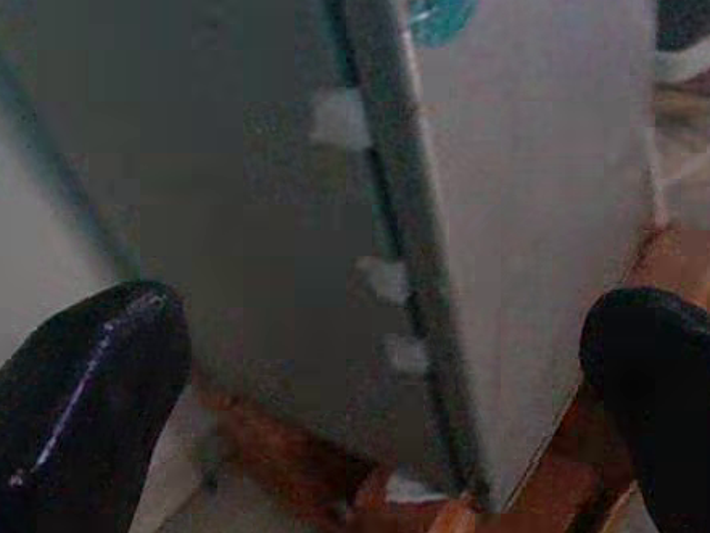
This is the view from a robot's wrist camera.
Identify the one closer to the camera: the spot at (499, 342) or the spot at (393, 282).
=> the spot at (393, 282)
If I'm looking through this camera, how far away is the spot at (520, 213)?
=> around 19.7 inches
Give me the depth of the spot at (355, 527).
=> around 31.1 inches
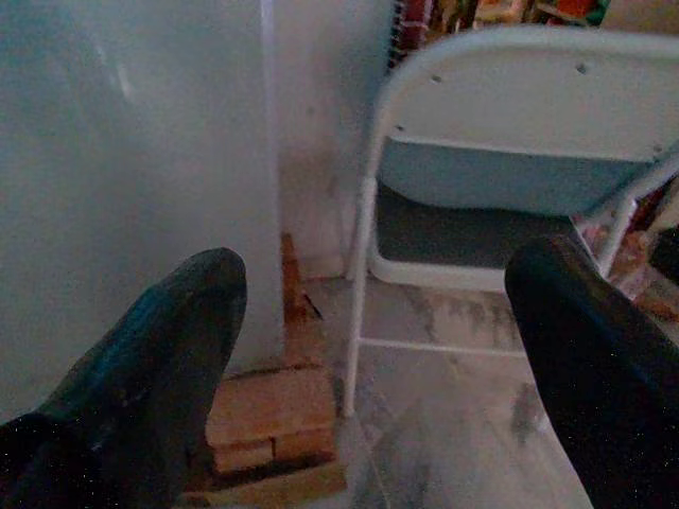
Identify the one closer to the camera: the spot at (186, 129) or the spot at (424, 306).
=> the spot at (186, 129)
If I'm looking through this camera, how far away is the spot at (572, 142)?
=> around 22.2 inches
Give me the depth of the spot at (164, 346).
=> around 2.6 inches
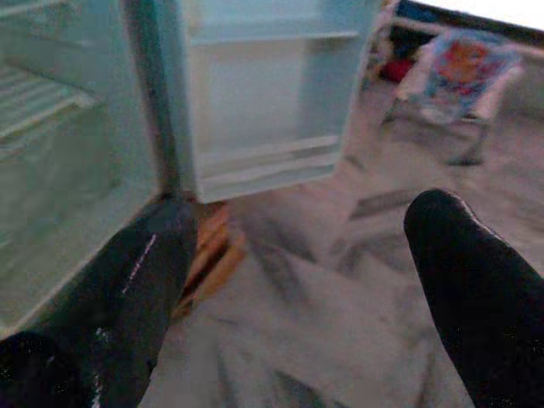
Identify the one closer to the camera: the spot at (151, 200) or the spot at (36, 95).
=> the spot at (36, 95)
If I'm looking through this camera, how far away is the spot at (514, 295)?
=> around 2.5 inches
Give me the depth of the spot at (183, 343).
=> around 32.1 inches
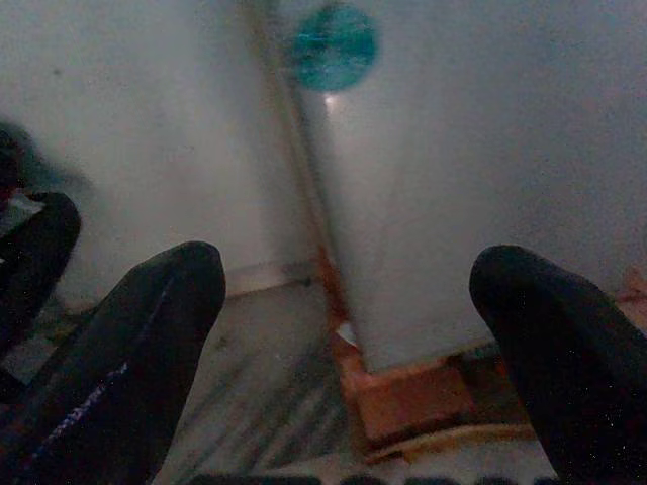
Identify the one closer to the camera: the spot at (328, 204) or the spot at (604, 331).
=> the spot at (604, 331)
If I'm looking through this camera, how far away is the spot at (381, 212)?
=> around 18.0 inches
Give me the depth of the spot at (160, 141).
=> around 34.5 inches
